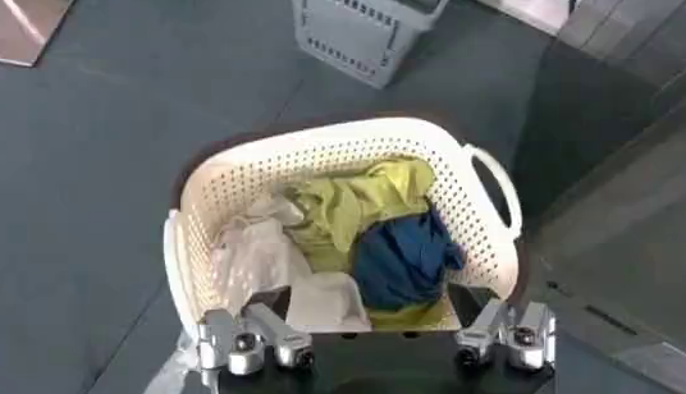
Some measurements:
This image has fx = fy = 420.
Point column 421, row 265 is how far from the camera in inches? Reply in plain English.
Point column 421, row 265 is at a depth of 20.5 inches.
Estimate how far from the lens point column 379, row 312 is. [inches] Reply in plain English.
The camera sees point column 379, row 312 at a depth of 19.9 inches.
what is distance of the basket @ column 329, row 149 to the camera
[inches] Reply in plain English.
Relative to the camera, the basket @ column 329, row 149 sits at a depth of 21.2 inches.
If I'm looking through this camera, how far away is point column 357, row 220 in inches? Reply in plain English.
Point column 357, row 220 has a depth from the camera of 21.4 inches.
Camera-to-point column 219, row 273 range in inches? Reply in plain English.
Point column 219, row 273 appears at a camera distance of 19.2 inches.
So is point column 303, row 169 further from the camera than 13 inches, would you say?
yes
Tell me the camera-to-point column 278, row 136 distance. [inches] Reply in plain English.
The z-distance from the camera to point column 278, row 136 is 19.7 inches.
